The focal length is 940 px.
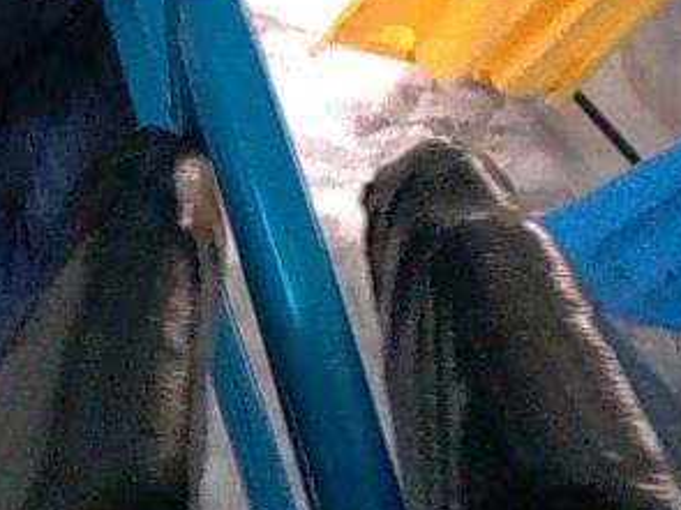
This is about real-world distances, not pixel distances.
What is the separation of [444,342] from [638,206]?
0.844 m

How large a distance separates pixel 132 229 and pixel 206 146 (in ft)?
0.061

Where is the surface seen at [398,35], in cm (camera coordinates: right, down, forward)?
(6.5, -25.0, 106.4)

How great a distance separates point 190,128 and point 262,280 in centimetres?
2.2

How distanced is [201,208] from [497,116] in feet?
4.228

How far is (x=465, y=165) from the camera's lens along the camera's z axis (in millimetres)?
92

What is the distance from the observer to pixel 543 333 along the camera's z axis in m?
0.068

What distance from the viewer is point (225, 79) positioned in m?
0.092

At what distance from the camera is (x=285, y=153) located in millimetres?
94

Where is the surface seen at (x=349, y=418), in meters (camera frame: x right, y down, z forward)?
(0.001, 0.014, 0.086)

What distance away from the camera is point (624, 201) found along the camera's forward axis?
34.31 inches

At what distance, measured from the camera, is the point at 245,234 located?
0.091 metres

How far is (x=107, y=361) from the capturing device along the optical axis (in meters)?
0.063

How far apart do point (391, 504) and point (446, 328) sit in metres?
0.018

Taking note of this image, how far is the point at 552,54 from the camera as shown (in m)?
1.085

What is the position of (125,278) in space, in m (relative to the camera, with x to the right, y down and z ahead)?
(-0.016, 0.002, 0.071)

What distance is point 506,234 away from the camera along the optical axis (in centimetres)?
7.8
